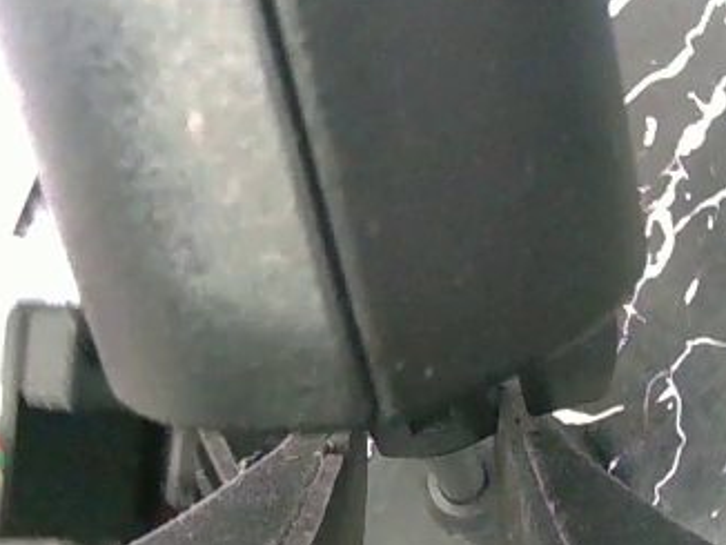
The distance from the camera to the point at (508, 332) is 8.1 centimeters.
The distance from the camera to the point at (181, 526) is 8.7 centimeters.
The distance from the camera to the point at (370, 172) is 7.4 centimeters.
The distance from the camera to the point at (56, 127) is 8.2 centimeters.
